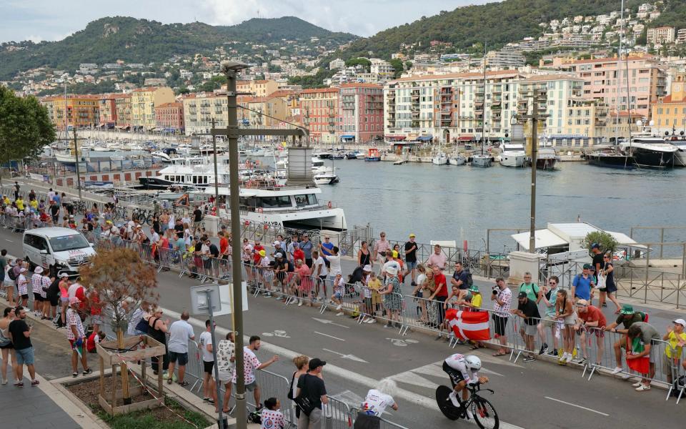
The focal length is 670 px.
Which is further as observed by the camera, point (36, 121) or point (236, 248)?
point (36, 121)

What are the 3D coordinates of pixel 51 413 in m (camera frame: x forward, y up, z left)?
(10.08, -3.01, 4.42)

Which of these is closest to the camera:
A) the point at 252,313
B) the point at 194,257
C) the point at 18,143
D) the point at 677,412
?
the point at 677,412

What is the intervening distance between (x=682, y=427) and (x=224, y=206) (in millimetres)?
35209

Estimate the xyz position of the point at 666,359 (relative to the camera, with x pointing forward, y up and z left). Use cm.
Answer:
(1045, -227, -507)

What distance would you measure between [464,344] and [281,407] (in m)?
4.87

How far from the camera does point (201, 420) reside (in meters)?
9.85

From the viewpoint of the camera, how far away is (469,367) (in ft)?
30.5

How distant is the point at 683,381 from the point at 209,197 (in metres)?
40.1

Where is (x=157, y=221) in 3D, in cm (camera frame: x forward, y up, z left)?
(2697, -27, 751)

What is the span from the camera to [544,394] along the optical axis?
10.8 meters

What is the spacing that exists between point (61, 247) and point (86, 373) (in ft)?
34.8

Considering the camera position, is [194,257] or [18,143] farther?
[18,143]

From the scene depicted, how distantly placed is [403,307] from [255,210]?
1045 inches

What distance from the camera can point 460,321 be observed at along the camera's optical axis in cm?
1327

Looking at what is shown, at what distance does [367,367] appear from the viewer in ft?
40.2

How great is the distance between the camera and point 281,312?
55.1 ft

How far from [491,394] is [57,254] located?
15407mm

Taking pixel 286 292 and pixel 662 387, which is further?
pixel 286 292

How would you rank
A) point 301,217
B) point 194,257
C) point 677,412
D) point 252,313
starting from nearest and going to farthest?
point 677,412
point 252,313
point 194,257
point 301,217

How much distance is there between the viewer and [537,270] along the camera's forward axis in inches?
693

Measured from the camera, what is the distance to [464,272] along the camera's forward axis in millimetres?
14500

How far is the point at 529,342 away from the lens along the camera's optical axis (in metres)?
12.6
